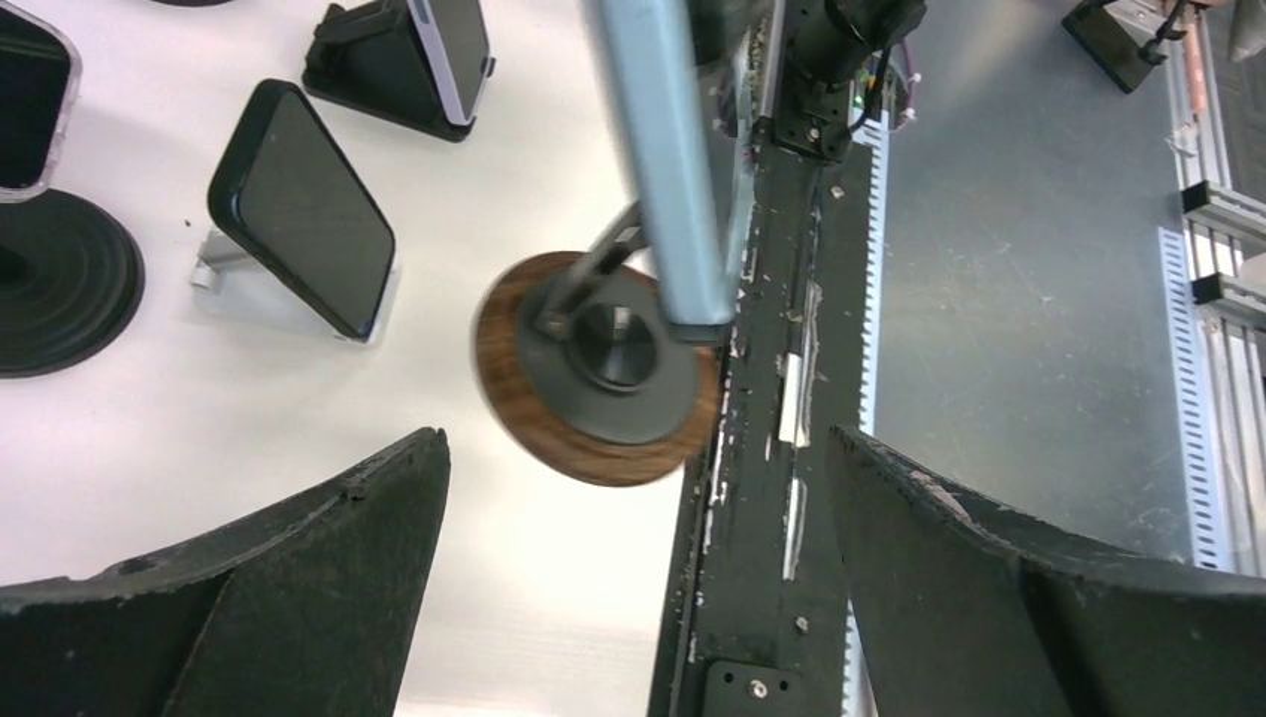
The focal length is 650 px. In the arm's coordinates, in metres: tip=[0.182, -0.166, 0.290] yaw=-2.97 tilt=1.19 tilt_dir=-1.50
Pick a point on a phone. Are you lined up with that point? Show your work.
Phone: at (291, 208)
Where the gripper would land if lowered vertically: (587, 474)
Error right in the image ≈ -0.125 m
Error up in the image ≈ 0.129 m
Image right, in the arm's axes = (cos(yaw), sin(yaw)) = (cos(-2.97), sin(-2.97)) = (-0.985, -0.171)
Image up, in the arm's axes = (-sin(yaw), cos(yaw)) = (0.171, -0.985)
Move = error right · image right + error up · image up = -0.125 · (-0.985, -0.171) + 0.129 · (0.171, -0.985) = (0.145, -0.106) m
Goal = tip + move = (0.182, -0.166) + (0.145, -0.106) = (0.327, -0.272) m
Distance to move = √(0.145² + (-0.106)²) = 0.180 m
Lined up (within 0.02 m)? 0.180 ≥ 0.02, so no
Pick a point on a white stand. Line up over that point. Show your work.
White stand: at (239, 292)
Where the gripper would land if lowered vertically: (587, 474)
Error right in the image ≈ -0.182 m
Error up in the image ≈ 0.132 m
Image right, in the arm's axes = (cos(yaw), sin(yaw)) = (cos(-2.97), sin(-2.97)) = (-0.985, -0.171)
Image up, in the arm's axes = (-sin(yaw), cos(yaw)) = (0.171, -0.985)
Move = error right · image right + error up · image up = -0.182 · (-0.985, -0.171) + 0.132 · (0.171, -0.985) = (0.202, -0.099) m
Goal = tip + move = (0.182, -0.166) + (0.202, -0.099) = (0.384, -0.265) m
Distance to move = √(0.202² + (-0.099)²) = 0.225 m
Lined up already (within 0.02 m)? 0.225 ≥ 0.02, so no
